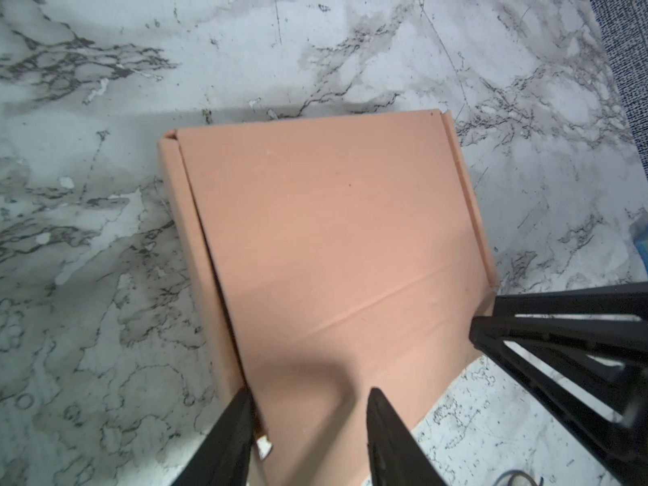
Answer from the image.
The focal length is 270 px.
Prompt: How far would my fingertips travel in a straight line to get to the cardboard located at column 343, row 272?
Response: 4.5cm

